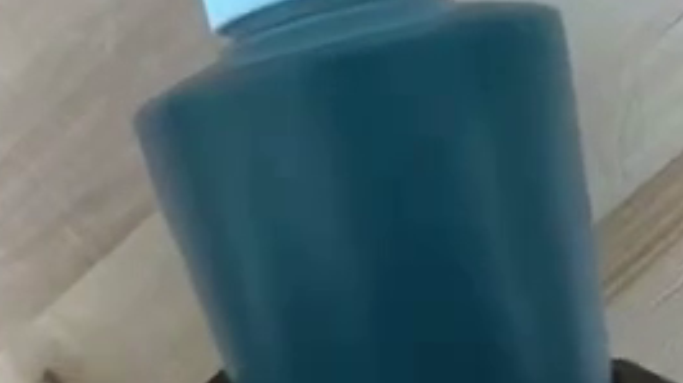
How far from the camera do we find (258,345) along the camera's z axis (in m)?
0.08

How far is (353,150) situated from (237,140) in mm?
11

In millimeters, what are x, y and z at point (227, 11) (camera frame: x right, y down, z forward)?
(-11, -17, 85)

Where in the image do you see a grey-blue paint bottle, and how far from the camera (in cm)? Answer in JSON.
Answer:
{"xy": [399, 322], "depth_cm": 7.6}

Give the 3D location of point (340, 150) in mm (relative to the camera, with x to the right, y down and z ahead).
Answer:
(0, -4, 75)

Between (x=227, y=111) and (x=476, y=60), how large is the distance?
2.3 cm

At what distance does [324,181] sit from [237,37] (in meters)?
0.02

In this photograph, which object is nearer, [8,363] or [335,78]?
[335,78]

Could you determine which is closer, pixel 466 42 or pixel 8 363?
pixel 466 42

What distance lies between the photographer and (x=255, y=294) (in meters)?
0.08

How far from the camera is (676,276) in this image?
0.13 metres

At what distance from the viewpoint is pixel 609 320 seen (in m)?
0.13

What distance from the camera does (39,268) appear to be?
0.418ft

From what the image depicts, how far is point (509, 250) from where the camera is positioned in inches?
3.04

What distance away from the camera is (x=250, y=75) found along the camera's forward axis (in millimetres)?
77

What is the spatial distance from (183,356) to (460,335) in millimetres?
64

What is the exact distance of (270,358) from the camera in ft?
0.27

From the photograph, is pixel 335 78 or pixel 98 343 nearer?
pixel 335 78
